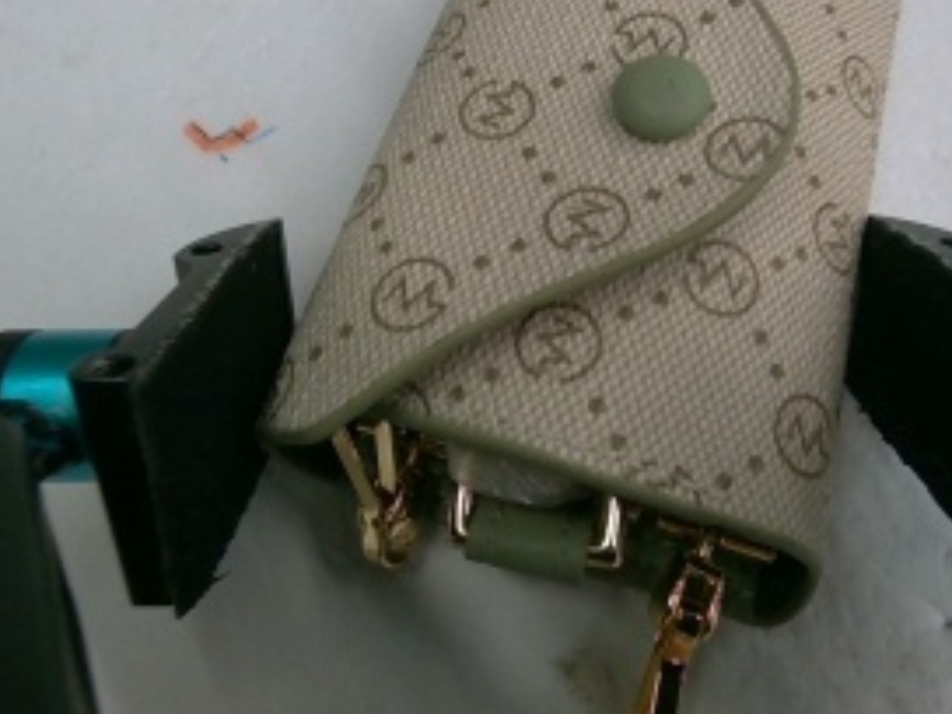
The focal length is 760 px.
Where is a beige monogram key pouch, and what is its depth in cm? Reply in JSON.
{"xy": [579, 309], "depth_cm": 7.4}
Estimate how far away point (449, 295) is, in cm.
7.4
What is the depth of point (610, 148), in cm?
7.8
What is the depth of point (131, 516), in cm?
6.4
